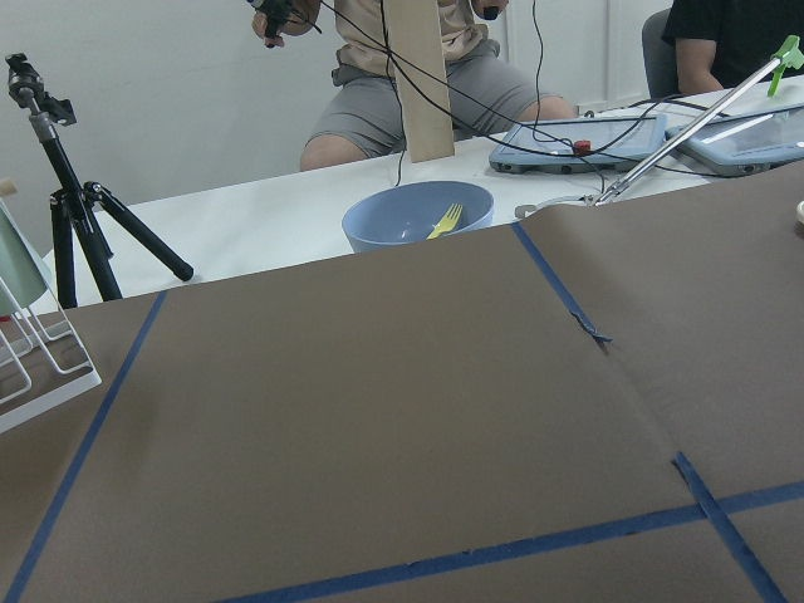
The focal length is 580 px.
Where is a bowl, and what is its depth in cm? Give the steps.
Pixel: (400, 214)
Opposite edges: (342, 226), (491, 197)
Size in pixels = √((491 - 342)² + (226 - 197)²) = 152 px
Actual size ≈ 19.5 cm
Depth = focal length · actual size / size in pixels = 580 · 19.5 / 152 = 74.4 cm
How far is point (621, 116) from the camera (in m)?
1.155
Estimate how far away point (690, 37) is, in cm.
146.8
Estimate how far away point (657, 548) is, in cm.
30.1
